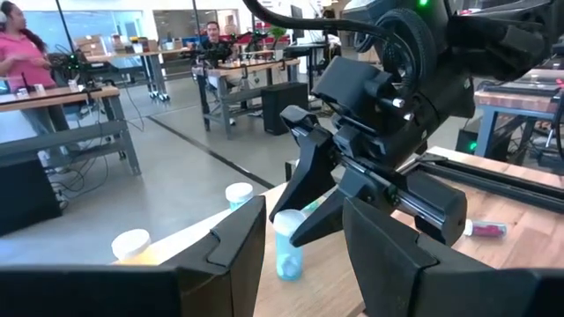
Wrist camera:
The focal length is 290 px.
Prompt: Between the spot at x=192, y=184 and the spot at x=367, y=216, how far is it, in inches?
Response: It comes to 102.2 inches.

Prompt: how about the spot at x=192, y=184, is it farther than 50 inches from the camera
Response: Yes

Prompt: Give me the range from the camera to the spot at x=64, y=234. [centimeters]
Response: Looks like 198.9 centimeters.

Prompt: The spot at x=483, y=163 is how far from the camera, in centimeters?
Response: Roughly 72.6 centimeters.

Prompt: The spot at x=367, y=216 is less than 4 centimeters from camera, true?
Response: No

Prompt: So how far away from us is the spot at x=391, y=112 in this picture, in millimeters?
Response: It's 204 millimeters away.

